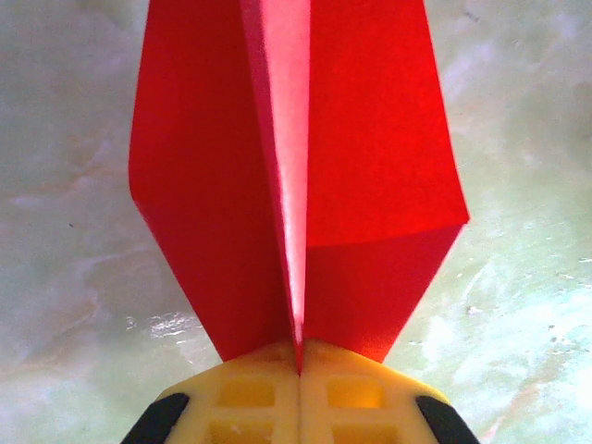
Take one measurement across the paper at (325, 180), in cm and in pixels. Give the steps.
Actual size ≈ 6.6 cm
Edges: (130, 180), (457, 180)
Apparent size = 457 - 130 = 327 px
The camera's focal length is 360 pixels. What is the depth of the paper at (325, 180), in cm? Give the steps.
Distance = focal length × actual size / apparent size = 360 × 6.6 / 327 = 7.3 cm
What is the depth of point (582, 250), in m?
0.14
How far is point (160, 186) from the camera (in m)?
0.07
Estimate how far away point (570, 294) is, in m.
0.14
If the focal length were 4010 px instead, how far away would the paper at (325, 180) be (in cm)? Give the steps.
Distance = focal length × actual size / apparent size = 4010 × 6.6 / 327 = 80.9 cm
